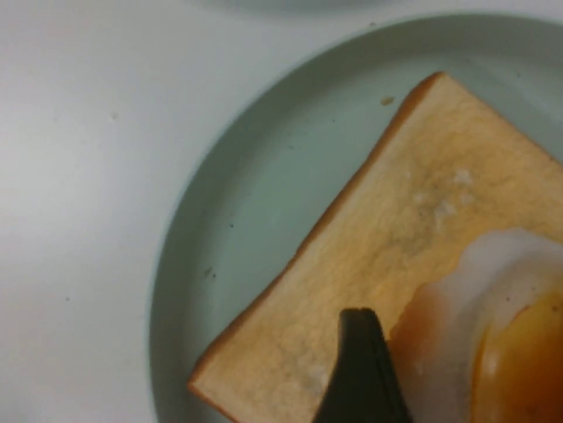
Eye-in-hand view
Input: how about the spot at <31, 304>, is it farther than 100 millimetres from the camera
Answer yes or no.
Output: yes
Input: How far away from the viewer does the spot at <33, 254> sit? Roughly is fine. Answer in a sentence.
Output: The spot at <33, 254> has a depth from the camera of 173 millimetres.
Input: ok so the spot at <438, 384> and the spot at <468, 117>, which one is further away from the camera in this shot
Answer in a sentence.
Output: Depth comparison of the spot at <438, 384> and the spot at <468, 117>: the farther is the spot at <468, 117>.
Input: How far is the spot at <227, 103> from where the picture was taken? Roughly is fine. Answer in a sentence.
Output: From the viewpoint of this photo, the spot at <227, 103> is 175 millimetres away.
